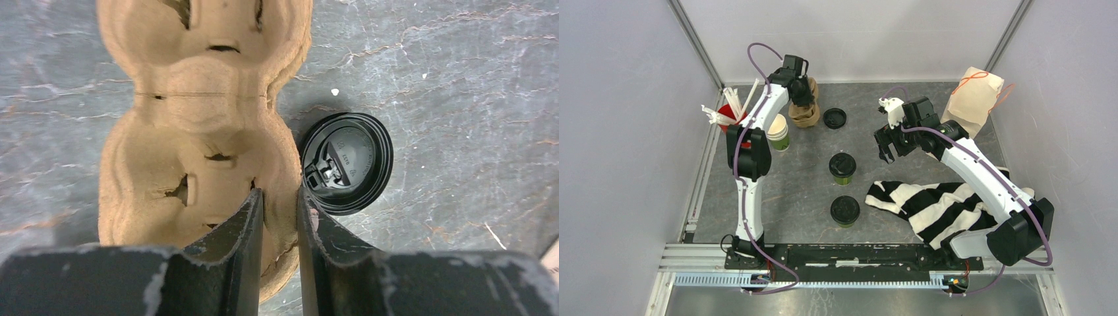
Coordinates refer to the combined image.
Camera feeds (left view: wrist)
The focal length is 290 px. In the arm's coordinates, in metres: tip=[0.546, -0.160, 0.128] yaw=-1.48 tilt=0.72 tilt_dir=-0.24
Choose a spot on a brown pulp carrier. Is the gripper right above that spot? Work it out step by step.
Brown pulp carrier: at (198, 99)
Spot straight below the gripper: (280, 194)
Offset right in the picture ≈ -0.038 m
Offset up in the picture ≈ 0.050 m
Picture right, in the arm's axes = (cos(yaw), sin(yaw)) = (cos(-1.48), sin(-1.48)) = (0.091, -0.996)
Picture up, in the arm's axes = (-sin(yaw), cos(yaw)) = (0.996, 0.091)
Move = offset right × picture right + offset up × picture up = -0.038 × (0.091, -0.996) + 0.050 × (0.996, 0.091) = (0.046, 0.042) m
Goal = tip + move = (0.546, -0.160) + (0.046, 0.042) = (0.592, -0.118) m
Distance to move = √(0.046² + 0.042²) = 0.062 m
Lined up (within 0.02 m)? 0.062 ≥ 0.02, so no
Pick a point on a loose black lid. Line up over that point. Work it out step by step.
Loose black lid: at (347, 163)
Spot straight below the gripper: (280, 194)
Offset right in the picture ≈ 0.091 m
Offset up in the picture ≈ -0.009 m (measured parallel to the ground, though from here the point appears above the landing spot)
Picture right, in the arm's axes = (cos(yaw), sin(yaw)) = (cos(-1.48), sin(-1.48)) = (0.091, -0.996)
Picture up, in the arm's axes = (-sin(yaw), cos(yaw)) = (0.996, 0.091)
Move = offset right × picture right + offset up × picture up = 0.091 × (0.091, -0.996) + (-0.009) × (0.996, 0.091) = (-0.001, -0.091) m
Goal = tip + move = (0.546, -0.160) + (-0.001, -0.091) = (0.545, -0.251) m
Distance to move = √((-0.001)² + (-0.091)²) = 0.091 m
Lined up already (within 0.02 m)? 0.091 ≥ 0.02, so no
